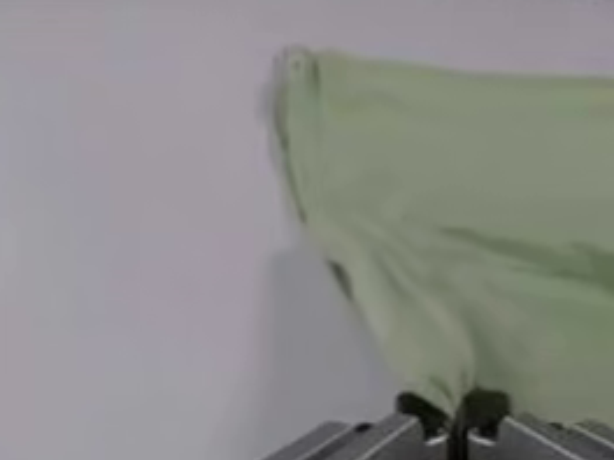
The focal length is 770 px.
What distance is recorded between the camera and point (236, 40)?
485 mm

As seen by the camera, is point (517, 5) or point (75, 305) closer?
point (75, 305)

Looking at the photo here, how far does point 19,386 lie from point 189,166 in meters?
0.142

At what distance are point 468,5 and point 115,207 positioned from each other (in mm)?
358

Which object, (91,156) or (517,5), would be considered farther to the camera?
(517,5)

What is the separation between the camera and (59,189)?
13.59 inches

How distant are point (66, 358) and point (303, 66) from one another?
230 mm

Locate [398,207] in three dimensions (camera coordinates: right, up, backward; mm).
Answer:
(42, 10, -340)

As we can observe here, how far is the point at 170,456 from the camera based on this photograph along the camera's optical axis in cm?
23.9

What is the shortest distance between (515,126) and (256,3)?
218 millimetres

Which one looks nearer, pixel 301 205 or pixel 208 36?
pixel 301 205

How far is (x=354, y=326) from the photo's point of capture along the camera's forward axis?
290 mm

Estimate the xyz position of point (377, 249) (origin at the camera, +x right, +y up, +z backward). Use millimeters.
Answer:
(30, -8, -312)

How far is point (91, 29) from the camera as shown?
1.569 feet

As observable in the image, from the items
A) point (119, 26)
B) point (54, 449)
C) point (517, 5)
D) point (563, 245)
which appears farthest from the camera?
point (517, 5)

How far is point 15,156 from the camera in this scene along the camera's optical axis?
362mm

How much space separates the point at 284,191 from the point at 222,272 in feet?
0.211

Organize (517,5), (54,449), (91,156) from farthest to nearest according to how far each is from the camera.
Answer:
(517,5), (91,156), (54,449)

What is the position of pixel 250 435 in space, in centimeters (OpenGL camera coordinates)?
(-1.7, -6.4, -24.6)

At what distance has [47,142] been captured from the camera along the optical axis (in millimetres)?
373

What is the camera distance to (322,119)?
0.400 metres

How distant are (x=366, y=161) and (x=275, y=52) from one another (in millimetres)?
141

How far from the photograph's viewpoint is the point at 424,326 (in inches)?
10.93
